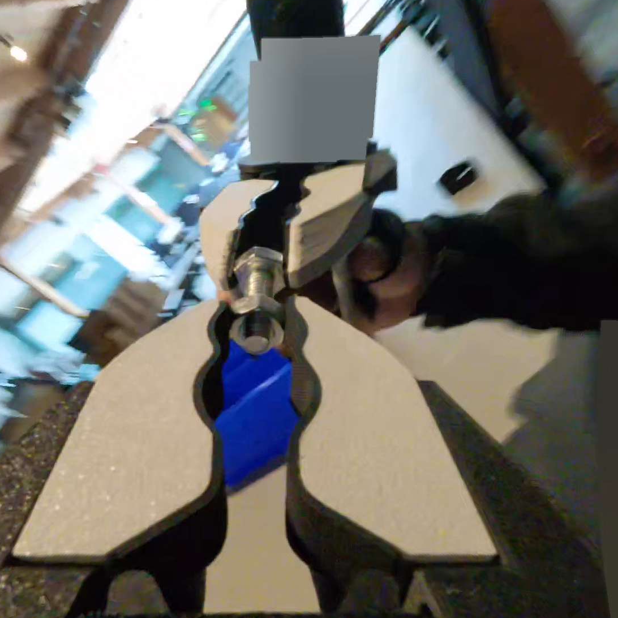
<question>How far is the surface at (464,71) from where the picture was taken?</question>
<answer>Approximately 40.8 inches</answer>
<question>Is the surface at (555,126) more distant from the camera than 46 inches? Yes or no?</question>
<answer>Yes</answer>
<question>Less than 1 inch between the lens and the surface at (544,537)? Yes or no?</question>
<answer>No</answer>
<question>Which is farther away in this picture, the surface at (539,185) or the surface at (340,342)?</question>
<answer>The surface at (539,185)</answer>
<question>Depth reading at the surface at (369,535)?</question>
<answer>Approximately 2.6 inches</answer>
